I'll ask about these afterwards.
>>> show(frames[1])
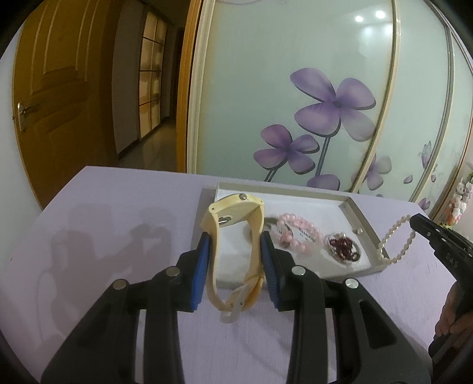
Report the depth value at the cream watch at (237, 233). 26.5 cm from the camera.
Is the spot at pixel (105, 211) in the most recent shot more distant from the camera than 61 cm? no
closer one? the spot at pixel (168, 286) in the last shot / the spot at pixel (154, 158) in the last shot Should be the spot at pixel (168, 286) in the last shot.
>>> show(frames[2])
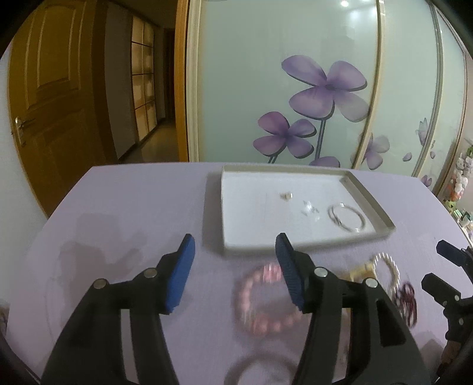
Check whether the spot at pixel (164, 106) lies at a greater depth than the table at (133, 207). yes
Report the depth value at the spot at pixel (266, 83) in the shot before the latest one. It's about 54.9 cm away.
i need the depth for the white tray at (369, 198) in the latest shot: Approximately 29.7 cm.
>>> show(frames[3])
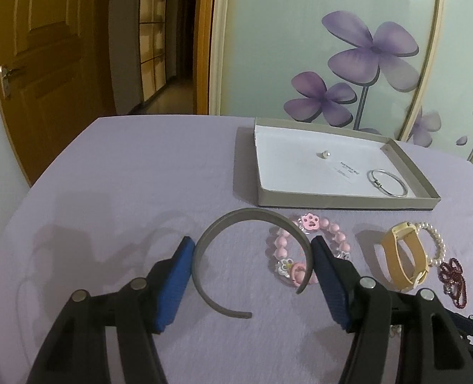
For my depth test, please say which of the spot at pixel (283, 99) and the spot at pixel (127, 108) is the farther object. That would be the spot at pixel (127, 108).
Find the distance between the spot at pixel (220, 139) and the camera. That's 35.5 cm.
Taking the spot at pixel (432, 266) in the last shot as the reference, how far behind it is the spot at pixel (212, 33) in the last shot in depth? 37.0 cm behind.
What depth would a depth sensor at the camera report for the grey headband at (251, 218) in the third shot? It's roughly 13.2 cm from the lens.
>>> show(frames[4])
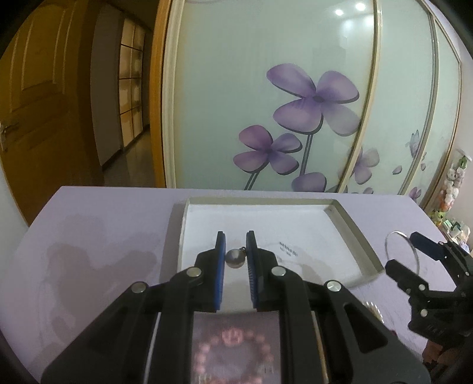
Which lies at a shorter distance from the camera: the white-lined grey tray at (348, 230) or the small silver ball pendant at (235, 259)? It looks like the small silver ball pendant is nearer.
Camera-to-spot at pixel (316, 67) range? Roughly 49.8 cm from the viewpoint.
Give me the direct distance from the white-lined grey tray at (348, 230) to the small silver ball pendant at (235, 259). It's about 27.6 cm.
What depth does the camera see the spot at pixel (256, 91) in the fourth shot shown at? About 54.7 cm.
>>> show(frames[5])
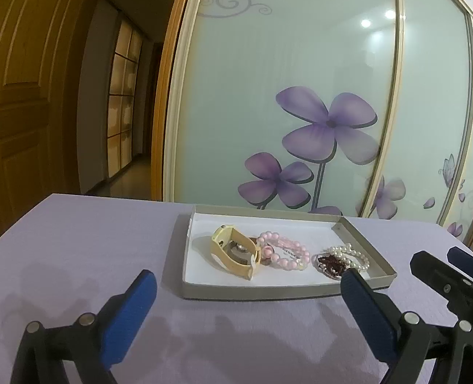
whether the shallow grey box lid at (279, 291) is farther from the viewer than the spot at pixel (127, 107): no
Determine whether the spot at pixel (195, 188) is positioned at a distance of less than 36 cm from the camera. no
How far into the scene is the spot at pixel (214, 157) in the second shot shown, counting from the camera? Roughly 75.4 cm.
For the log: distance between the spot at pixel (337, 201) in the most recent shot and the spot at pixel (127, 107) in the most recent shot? The distance is about 292.7 cm.
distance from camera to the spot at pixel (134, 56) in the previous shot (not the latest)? Maybe 184.0 cm.
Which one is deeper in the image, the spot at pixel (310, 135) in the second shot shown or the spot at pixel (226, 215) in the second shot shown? The spot at pixel (310, 135) in the second shot shown.
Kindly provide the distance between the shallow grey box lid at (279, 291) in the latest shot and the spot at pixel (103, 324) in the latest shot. Close to 19.9 cm.
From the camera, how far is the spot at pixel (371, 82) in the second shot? The spot at pixel (371, 82) in the second shot sits about 53.9 cm away.
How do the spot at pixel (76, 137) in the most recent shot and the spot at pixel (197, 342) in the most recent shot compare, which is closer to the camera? I'd say the spot at pixel (197, 342) in the most recent shot.
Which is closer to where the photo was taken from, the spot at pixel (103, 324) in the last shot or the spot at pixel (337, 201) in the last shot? Looks like the spot at pixel (103, 324) in the last shot.
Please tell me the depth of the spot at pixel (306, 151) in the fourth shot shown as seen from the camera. Maybe 70.6 cm.
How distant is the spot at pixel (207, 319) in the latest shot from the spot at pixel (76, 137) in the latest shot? Just about 183.1 cm.
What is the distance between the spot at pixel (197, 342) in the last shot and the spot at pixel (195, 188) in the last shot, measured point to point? Close to 63.9 cm.
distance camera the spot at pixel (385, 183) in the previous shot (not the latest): Maybe 93.5 cm.
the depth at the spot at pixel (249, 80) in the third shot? It's about 66.7 cm away.
